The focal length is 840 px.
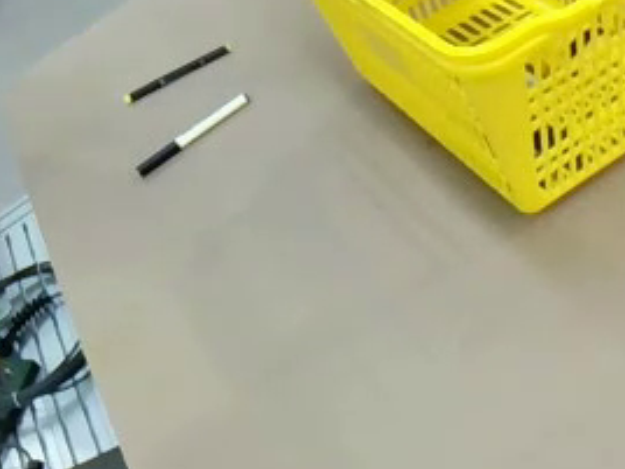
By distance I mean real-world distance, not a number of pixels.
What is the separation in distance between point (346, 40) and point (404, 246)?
211mm

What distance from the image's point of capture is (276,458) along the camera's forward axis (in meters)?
0.577

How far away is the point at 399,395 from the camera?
1.890ft

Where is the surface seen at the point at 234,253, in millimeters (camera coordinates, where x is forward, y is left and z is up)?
(732, 68, -16)

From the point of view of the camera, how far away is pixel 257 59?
36.48 inches

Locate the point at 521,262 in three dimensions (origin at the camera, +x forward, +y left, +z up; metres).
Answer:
(0.613, -0.154, -0.019)

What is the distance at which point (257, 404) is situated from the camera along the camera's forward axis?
0.613 m

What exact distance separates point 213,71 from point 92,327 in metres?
0.350

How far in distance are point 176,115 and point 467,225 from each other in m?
0.391

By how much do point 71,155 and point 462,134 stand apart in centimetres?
50.2

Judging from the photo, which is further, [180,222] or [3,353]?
[3,353]

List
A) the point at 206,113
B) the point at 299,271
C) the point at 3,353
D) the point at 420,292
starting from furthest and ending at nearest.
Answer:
the point at 3,353, the point at 206,113, the point at 299,271, the point at 420,292

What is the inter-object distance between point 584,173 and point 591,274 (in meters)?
0.084

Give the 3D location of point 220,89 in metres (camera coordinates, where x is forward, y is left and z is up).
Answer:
(0.911, 0.100, 0.158)

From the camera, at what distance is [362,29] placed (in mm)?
666

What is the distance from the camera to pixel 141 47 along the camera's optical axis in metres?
1.048

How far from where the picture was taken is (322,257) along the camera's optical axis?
27.08 inches

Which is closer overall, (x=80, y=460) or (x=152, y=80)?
(x=80, y=460)

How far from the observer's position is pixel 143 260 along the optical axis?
2.525ft

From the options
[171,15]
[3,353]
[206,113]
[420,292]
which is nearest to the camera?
[420,292]

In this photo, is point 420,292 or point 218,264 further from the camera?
point 218,264

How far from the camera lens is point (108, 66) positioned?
104.5 centimetres

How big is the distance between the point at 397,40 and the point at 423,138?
174 mm
